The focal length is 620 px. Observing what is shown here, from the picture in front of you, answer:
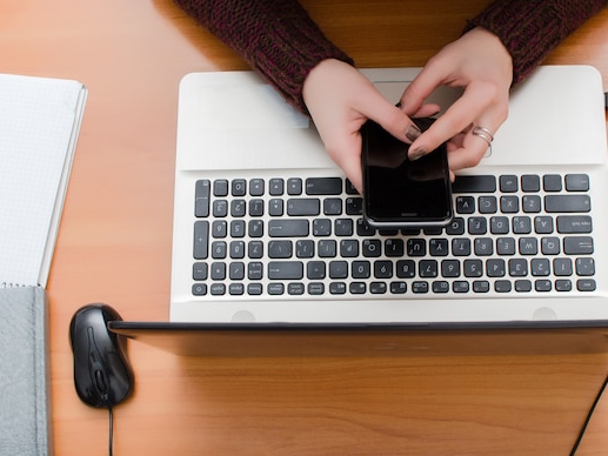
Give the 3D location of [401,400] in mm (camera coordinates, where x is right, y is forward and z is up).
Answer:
(100, 639, -176)

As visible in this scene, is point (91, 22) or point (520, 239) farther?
point (91, 22)

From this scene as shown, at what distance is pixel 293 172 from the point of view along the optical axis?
0.63 meters

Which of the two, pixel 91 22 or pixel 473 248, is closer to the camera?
pixel 473 248

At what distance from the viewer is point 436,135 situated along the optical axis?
0.57 metres

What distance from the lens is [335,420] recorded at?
2.10 ft

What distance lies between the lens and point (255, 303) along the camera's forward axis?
1.99 ft

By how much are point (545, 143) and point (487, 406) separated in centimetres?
27

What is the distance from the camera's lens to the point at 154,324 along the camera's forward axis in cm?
42

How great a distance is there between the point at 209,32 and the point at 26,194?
0.89 feet

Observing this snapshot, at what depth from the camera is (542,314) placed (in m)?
0.60

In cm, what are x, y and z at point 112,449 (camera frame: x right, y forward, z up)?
(-20, 64, -23)

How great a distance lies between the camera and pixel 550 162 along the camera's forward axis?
24.4 inches

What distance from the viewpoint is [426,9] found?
70cm

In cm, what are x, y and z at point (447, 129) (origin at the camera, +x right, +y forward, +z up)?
(13, 58, 9)

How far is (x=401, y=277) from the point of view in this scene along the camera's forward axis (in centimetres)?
60

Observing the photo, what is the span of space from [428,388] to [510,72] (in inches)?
13.0

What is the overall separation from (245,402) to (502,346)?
262 mm

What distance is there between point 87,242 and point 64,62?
0.21 meters

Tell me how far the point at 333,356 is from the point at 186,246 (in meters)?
0.18
